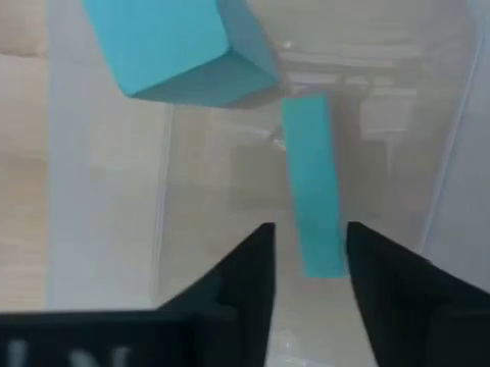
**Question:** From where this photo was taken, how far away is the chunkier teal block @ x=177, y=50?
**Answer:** About 7.0 centimeters

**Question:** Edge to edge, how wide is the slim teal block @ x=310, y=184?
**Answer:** About 1.6 centimeters

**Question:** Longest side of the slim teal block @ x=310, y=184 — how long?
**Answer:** About 6.2 centimeters

